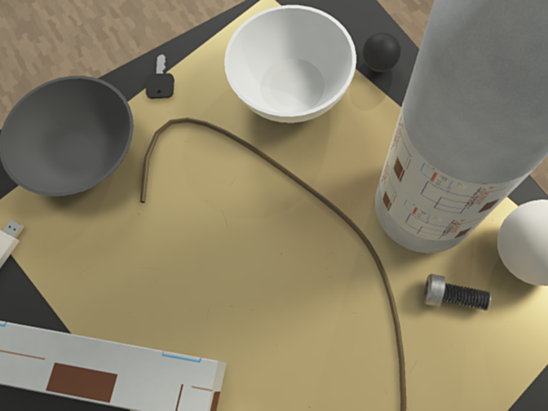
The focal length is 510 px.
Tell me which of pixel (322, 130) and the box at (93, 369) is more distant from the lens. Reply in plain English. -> Given pixel (322, 130) and the box at (93, 369), the farther one from the lens is pixel (322, 130).
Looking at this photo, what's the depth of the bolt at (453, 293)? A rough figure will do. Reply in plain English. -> The depth of the bolt at (453, 293) is 39 centimetres.
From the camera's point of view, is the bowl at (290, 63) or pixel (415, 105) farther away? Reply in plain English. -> When pixel (415, 105) and the bowl at (290, 63) are compared by camera distance, the farther is the bowl at (290, 63).
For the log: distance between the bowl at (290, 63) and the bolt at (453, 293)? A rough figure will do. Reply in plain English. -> The direct distance between the bowl at (290, 63) and the bolt at (453, 293) works out to 26 centimetres.
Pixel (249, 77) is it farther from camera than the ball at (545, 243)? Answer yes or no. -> yes
